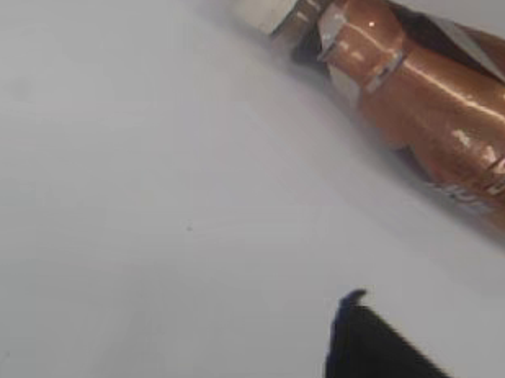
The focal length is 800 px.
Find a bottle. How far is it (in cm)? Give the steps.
Position in the image: (494, 130)
Edge pixels: (413, 170), (500, 39)
Size in the image = √((500 - 413)² + (170 - 39)²) = 157 px
Real size ≈ 5.2 cm
Depth = focal length × real size / size in the image = 800 × 5.2 / 157 = 26.5 cm
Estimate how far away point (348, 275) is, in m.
0.314
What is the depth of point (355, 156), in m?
0.314
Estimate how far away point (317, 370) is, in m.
0.312
